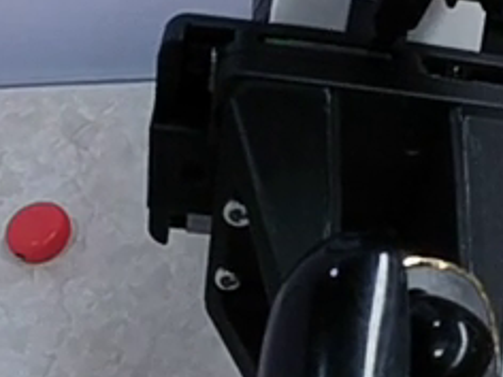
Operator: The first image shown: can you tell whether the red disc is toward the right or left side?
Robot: left
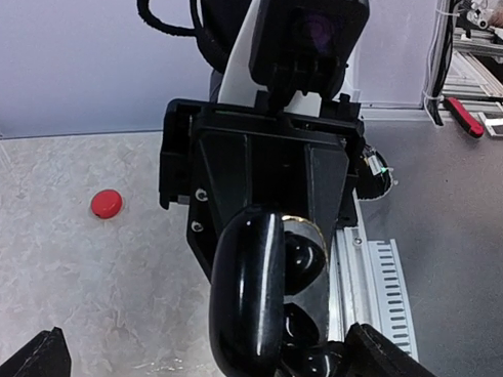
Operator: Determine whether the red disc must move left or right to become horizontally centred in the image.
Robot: right
